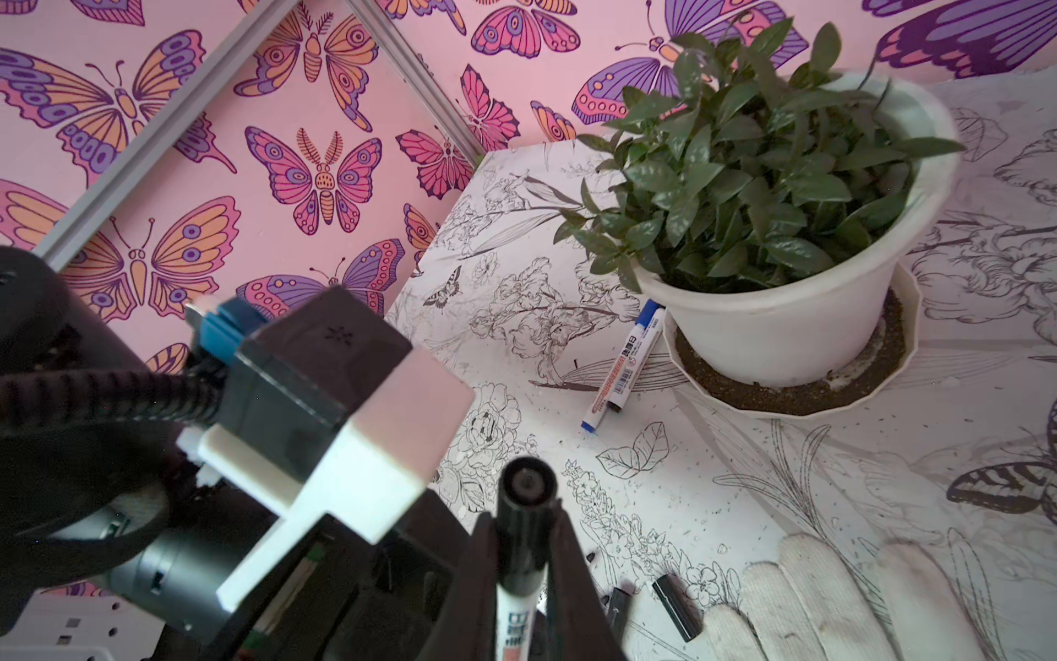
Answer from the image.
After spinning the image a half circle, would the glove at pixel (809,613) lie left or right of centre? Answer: left
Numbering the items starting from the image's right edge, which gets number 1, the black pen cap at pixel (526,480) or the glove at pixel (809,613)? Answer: the glove
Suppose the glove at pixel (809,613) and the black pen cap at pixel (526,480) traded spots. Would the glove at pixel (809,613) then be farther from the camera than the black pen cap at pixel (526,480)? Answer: no
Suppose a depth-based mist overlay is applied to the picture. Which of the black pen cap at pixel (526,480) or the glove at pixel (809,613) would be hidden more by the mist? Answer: the glove
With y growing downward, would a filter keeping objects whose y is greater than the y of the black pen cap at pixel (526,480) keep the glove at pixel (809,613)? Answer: yes
